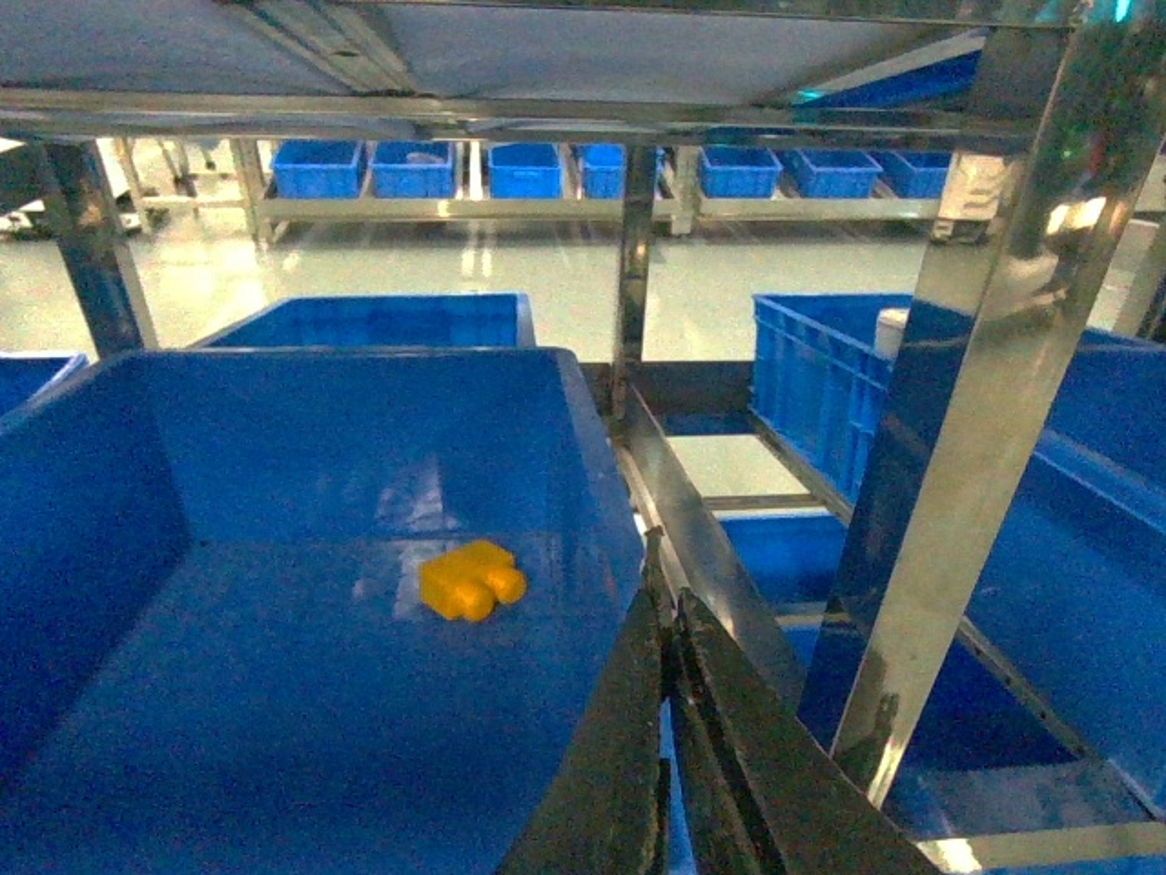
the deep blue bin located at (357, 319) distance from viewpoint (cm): 101
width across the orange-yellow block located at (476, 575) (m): 0.07
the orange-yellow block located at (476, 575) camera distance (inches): 21
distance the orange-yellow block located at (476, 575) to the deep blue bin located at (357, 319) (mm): 589
